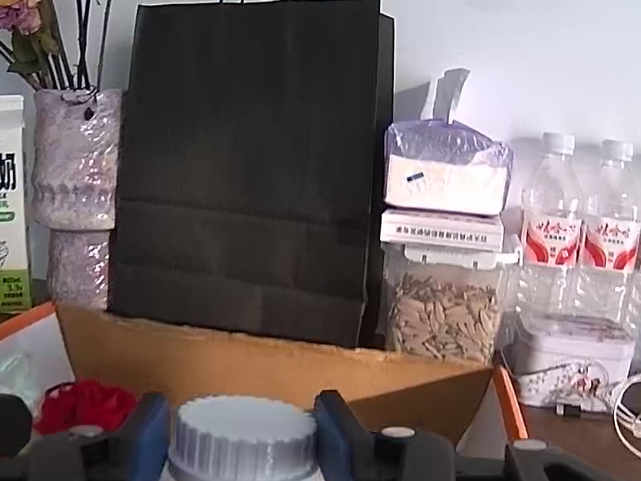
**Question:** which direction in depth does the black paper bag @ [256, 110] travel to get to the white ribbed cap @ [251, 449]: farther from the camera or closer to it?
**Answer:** closer

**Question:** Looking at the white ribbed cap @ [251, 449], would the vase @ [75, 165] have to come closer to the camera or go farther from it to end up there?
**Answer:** closer

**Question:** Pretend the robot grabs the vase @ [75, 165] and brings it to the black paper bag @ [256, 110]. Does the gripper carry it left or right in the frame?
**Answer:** right

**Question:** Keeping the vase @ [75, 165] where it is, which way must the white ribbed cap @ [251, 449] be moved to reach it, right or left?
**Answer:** left

